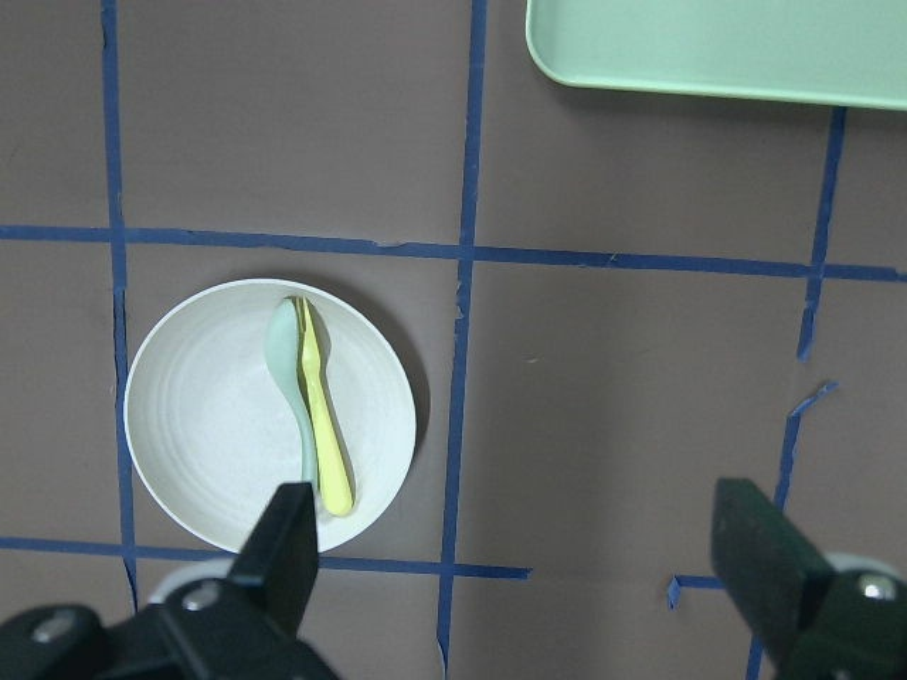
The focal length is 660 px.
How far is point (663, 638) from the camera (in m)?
0.505
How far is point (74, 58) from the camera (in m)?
0.434
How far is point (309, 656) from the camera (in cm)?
8.0
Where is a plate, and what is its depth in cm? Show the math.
Location: (199, 424)
Endpoints: (125, 415), (415, 415)
Span in pixels = 415 - 125 = 290 px
True span ≈ 19.9 cm
Depth = focal length × true span / span in pixels = 660 × 19.9 / 290 = 45.3 cm
